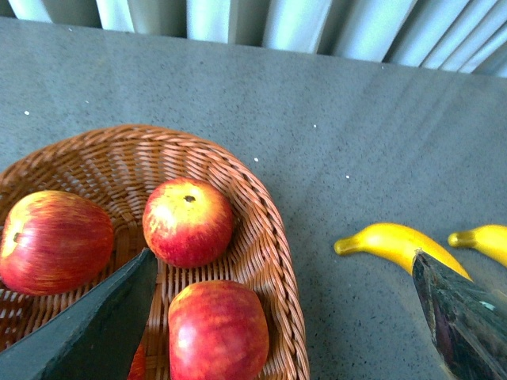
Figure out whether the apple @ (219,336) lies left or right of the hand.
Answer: Left
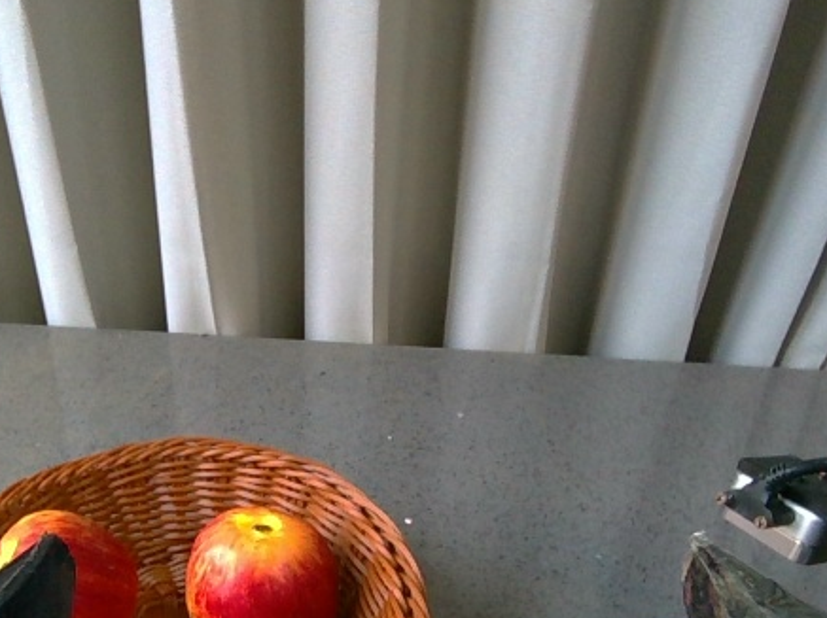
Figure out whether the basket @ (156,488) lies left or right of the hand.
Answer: Left
